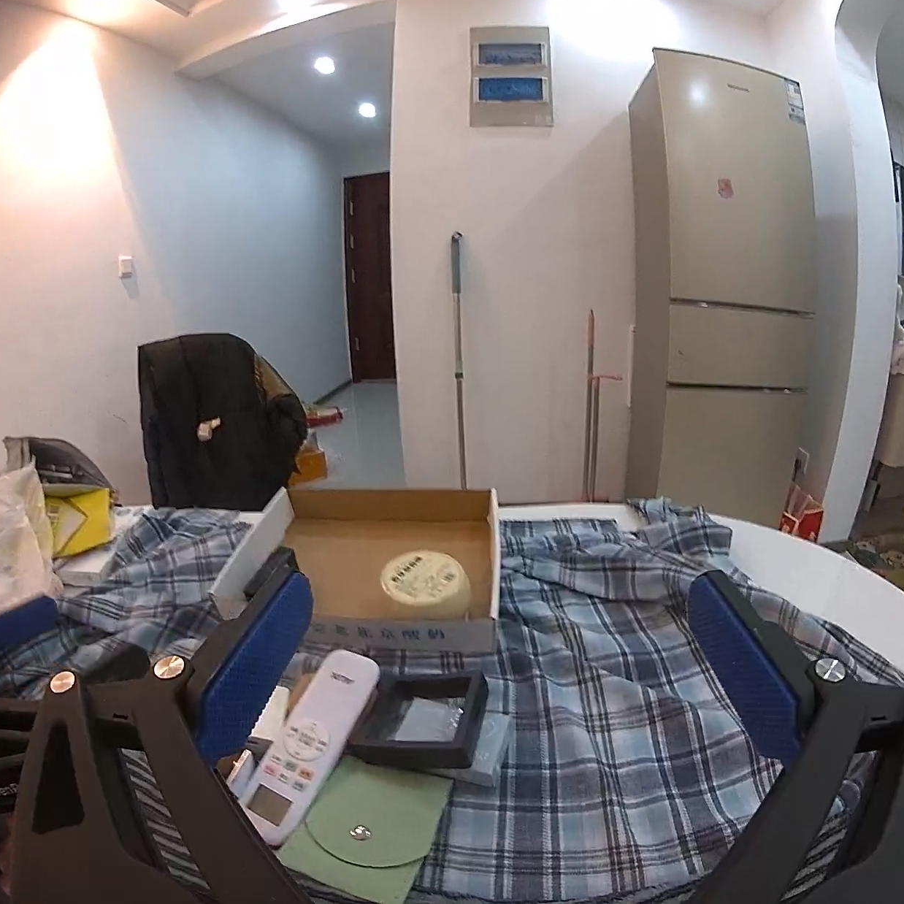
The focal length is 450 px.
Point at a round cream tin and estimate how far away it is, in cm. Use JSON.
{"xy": [426, 581], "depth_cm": 32.8}
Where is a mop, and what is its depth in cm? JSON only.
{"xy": [458, 364], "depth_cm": 172.4}
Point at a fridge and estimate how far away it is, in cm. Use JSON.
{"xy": [732, 277], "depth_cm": 111.6}
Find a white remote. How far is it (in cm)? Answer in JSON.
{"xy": [312, 740], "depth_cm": 20.5}
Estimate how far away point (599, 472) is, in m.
1.851
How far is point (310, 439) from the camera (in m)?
2.320
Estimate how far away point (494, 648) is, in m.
0.317
